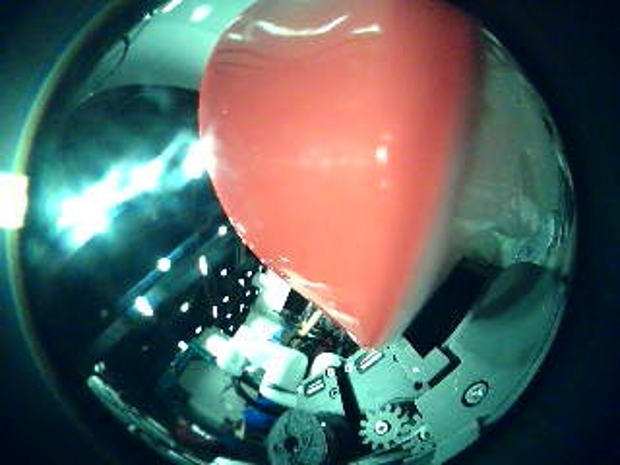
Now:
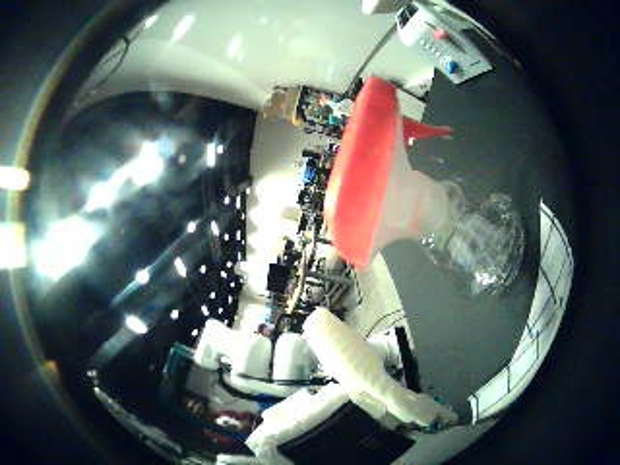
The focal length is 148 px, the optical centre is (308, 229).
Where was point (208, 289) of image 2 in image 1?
[223, 292]
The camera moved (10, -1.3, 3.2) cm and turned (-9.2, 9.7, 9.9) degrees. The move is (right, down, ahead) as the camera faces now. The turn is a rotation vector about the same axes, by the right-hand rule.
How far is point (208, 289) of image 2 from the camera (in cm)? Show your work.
Match in image 1: (223, 292)
Lens distortion: too large to triangulate
Estimated depth ≈ 438.6 cm
